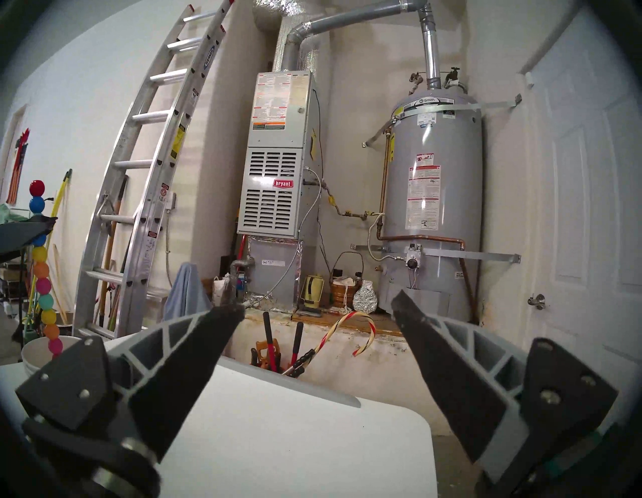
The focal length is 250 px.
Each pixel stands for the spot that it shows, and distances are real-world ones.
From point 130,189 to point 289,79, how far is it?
1.257 m

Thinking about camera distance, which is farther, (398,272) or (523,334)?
(398,272)

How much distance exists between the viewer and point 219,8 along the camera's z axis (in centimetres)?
134.5

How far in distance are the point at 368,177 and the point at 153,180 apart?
5.097 feet

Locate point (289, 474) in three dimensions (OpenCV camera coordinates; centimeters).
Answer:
(-3.2, 26.4, 23.8)

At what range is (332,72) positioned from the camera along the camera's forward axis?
2.093 metres

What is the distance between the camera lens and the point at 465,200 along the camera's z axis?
4.455ft

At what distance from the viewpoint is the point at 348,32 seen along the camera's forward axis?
2.123 metres

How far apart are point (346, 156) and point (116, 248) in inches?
74.67

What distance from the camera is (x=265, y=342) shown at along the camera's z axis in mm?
1257

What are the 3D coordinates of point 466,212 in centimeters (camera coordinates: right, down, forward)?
(87.4, -18.3, 136.0)

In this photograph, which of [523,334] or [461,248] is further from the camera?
[461,248]

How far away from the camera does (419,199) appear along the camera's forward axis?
1.415 m

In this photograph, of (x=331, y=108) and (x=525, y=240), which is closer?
(x=525, y=240)

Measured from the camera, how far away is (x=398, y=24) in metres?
2.057

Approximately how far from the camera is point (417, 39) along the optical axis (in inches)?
79.50

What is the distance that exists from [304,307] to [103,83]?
2490 millimetres

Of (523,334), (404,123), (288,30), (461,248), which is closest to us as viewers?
(523,334)

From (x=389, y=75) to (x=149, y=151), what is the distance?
81.11 inches

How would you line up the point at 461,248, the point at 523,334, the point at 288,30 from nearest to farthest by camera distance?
the point at 523,334 → the point at 461,248 → the point at 288,30

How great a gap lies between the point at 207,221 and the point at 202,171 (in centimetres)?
32.3

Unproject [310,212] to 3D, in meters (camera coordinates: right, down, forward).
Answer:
(-0.048, -0.213, 1.644)

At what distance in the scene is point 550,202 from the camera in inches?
36.09
